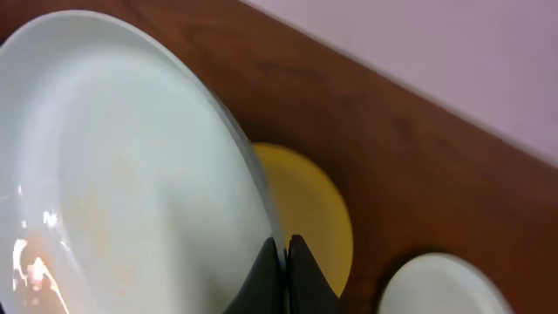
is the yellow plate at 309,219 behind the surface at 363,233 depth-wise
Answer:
No
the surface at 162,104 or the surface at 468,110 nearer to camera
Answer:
The surface at 162,104
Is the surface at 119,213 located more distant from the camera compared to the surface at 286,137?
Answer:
No
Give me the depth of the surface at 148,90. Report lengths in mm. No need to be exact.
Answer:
120 mm
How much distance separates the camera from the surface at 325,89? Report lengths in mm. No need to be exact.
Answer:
407 mm
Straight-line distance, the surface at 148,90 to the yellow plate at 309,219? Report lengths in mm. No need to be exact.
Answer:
212 mm
